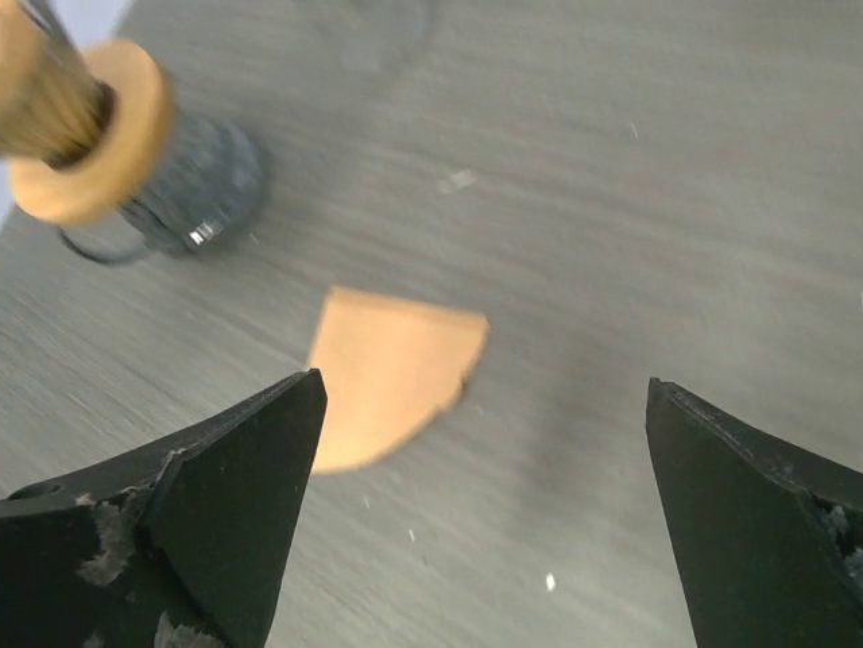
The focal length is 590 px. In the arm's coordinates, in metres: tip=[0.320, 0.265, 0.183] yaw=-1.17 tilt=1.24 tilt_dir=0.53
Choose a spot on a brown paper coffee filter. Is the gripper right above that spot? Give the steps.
Brown paper coffee filter: at (395, 351)
Where the gripper would land: (603, 458)
Error right in the picture ≈ -0.121 m
Error up in the picture ≈ 0.068 m
Picture right, in the arm's axes = (cos(yaw), sin(yaw)) = (cos(-1.17), sin(-1.17)) = (0.390, -0.921)
Picture up, in the arm's axes = (-sin(yaw), cos(yaw)) = (0.921, 0.390)
Move = error right · picture right + error up · picture up = -0.121 · (0.390, -0.921) + 0.068 · (0.921, 0.390) = (0.015, 0.138) m
Target = tip + move = (0.320, 0.265) + (0.015, 0.138) = (0.335, 0.403) m
Distance to move = √(0.015² + 0.138²) = 0.139 m
Lined up (within 0.02 m)? 0.139 ≥ 0.02, so no
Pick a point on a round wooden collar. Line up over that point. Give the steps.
Round wooden collar: at (70, 196)
Where the gripper would land: (603, 458)
Error right in the picture ≈ -0.273 m
Error up in the picture ≈ 0.144 m
Picture right, in the arm's axes = (cos(yaw), sin(yaw)) = (cos(-1.17), sin(-1.17)) = (0.390, -0.921)
Picture up, in the arm's axes = (-sin(yaw), cos(yaw)) = (0.921, 0.390)
Move = error right · picture right + error up · picture up = -0.273 · (0.390, -0.921) + 0.144 · (0.921, 0.390) = (0.026, 0.308) m
Target = tip + move = (0.320, 0.265) + (0.026, 0.308) = (0.346, 0.573) m
Distance to move = √(0.026² + 0.308²) = 0.309 m
Lined up before moving (within 0.02 m)? 0.309 ≥ 0.02, so no
